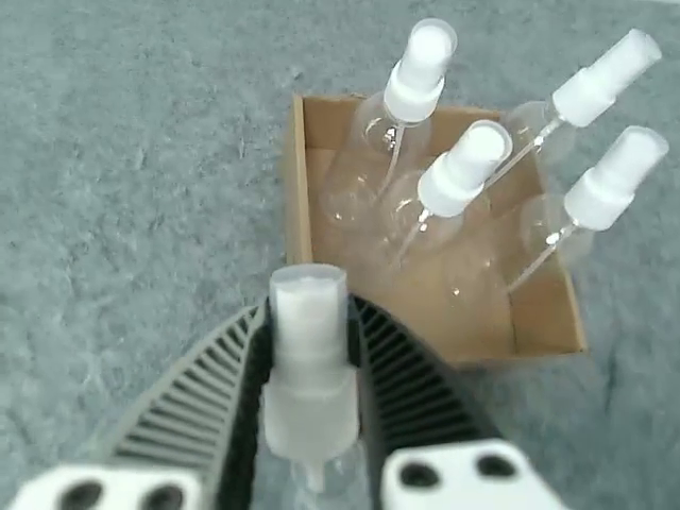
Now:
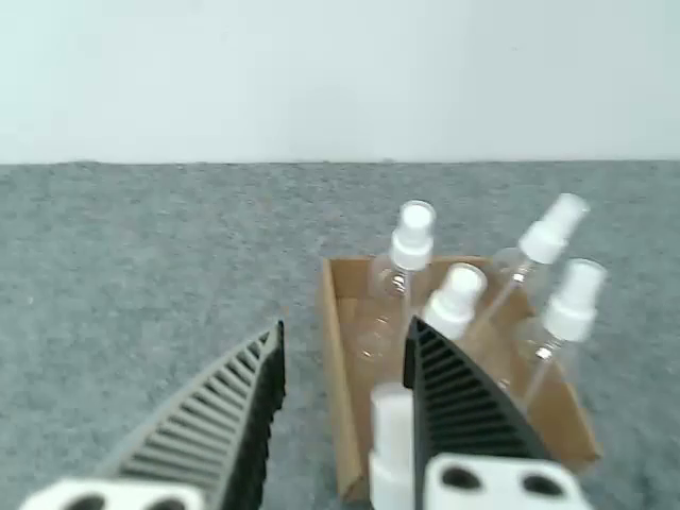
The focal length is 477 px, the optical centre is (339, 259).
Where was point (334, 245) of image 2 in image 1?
[310, 78]
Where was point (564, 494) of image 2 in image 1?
on the gripper
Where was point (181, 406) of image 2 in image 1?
on the gripper
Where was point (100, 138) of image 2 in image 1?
out of view
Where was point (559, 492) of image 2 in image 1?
on the gripper
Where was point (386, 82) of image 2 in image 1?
out of view
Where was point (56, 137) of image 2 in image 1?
out of view
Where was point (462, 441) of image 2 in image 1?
on the gripper
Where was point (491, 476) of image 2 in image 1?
on the gripper
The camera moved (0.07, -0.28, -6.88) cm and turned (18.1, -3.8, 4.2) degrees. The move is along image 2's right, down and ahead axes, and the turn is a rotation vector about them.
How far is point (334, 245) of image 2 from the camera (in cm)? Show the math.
Same point in image 1: (310, 78)
Lens distortion: small
Corrected for the turn = (310, 78) rotated by (-18.1, 3.8, -4.2) degrees = (336, 238)
Parallax in y = 238 - 245 = -7 px, too small to triangulate
Estimated depth ≈ 47.9 cm
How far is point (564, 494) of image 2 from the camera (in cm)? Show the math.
Same point in image 1: it moves with the camera, so can't triangulate
Estimated depth ≈ 7.1 cm
